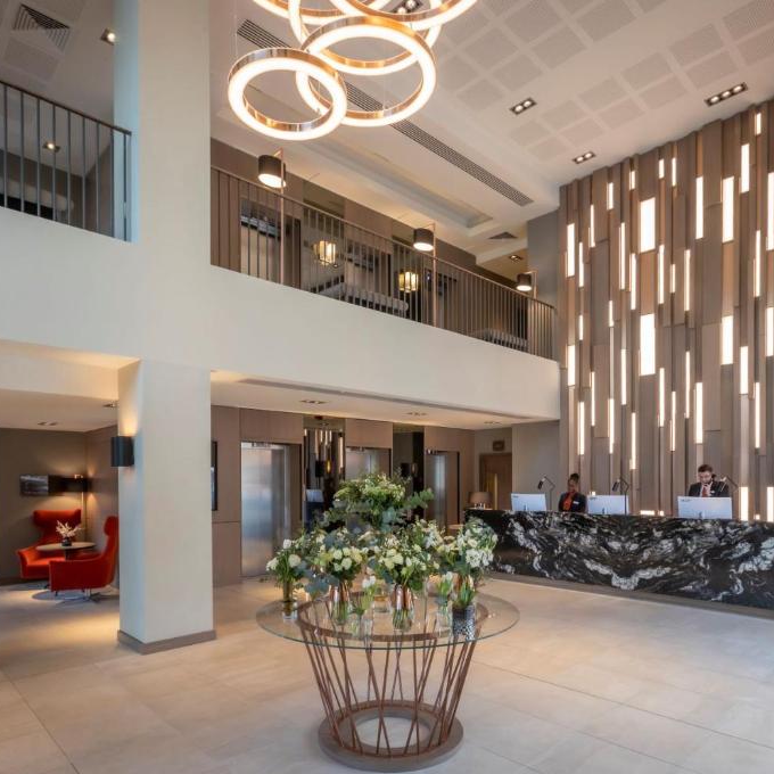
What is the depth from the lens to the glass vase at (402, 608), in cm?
363.1
